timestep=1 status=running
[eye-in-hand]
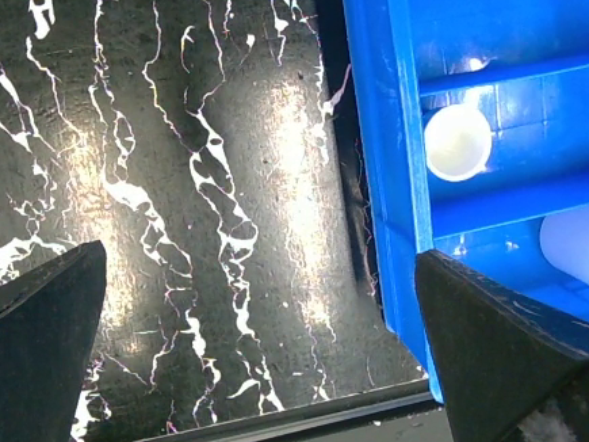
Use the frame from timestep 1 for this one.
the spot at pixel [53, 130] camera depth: 308 mm
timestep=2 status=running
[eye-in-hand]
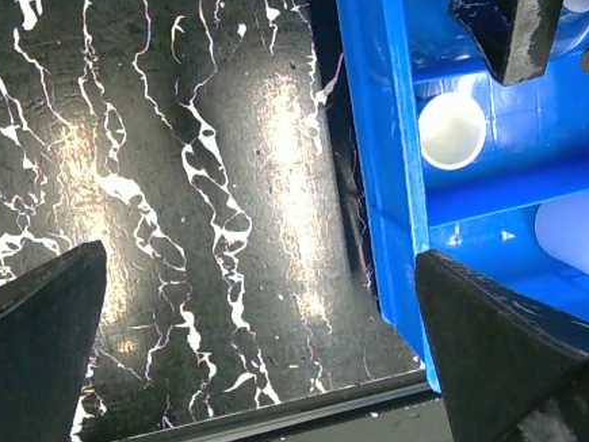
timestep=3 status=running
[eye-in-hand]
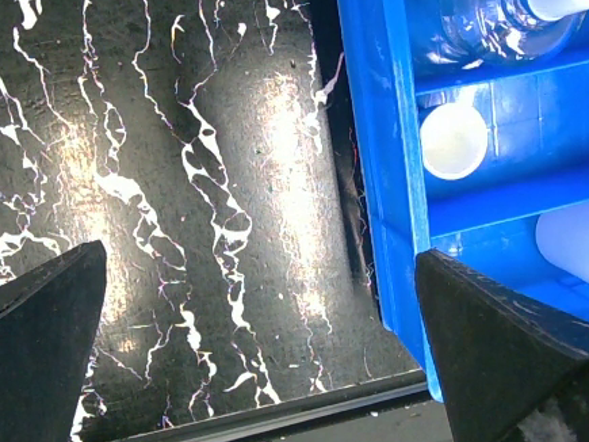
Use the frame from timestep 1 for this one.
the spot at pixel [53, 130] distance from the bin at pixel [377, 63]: 194 mm
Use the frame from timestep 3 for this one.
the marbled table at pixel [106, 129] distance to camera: 311 mm
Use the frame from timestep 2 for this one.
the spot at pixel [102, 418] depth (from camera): 362 mm
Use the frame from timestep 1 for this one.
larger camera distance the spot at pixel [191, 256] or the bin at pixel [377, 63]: the spot at pixel [191, 256]
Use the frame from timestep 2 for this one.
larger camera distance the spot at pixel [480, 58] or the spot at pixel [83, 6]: the spot at pixel [480, 58]
